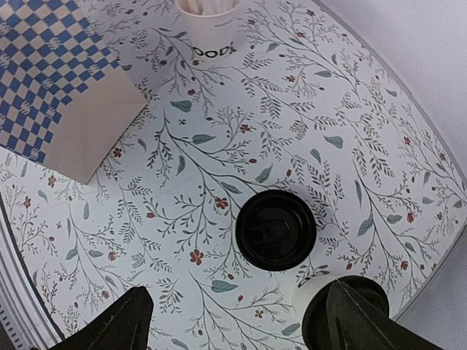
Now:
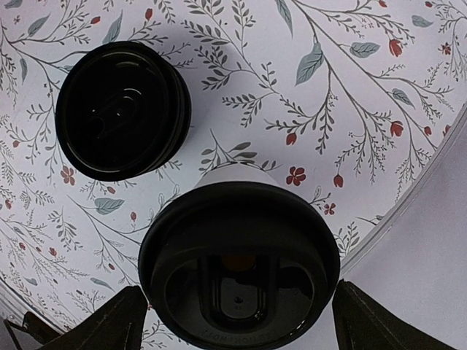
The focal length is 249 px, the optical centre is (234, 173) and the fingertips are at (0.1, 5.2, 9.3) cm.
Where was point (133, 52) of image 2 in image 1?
[295, 202]
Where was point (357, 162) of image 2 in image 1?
[380, 283]
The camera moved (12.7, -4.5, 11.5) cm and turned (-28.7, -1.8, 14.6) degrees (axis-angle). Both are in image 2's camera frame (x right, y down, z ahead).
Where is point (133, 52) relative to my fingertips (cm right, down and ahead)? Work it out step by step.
In image 1: (295, 202)
Lens distortion: too large to triangulate
Depth by eye ≈ 13.3 cm
Right of the camera ≈ -6.3 cm
Down from the camera ≈ -7.5 cm
From the fingertips = (right, down, depth) − fingertips = (-6.3, -7.5, 13.3) − (0.1, 5.2, 9.3) = (-6.4, -12.7, 4.0) cm
Is that point where the fingertips would close? no
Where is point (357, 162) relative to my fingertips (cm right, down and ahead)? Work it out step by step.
In image 1: (380, 283)
Lens distortion: too large to triangulate
Depth by eye ≈ 19.7 cm
Right of the camera ≈ 10.6 cm
Down from the camera ≈ -1.0 cm
From the fingertips = (right, down, depth) − fingertips = (10.6, -1.0, 19.7) − (0.1, 5.2, 9.3) = (10.5, -6.2, 10.4) cm
Is that point where the fingertips would close? no
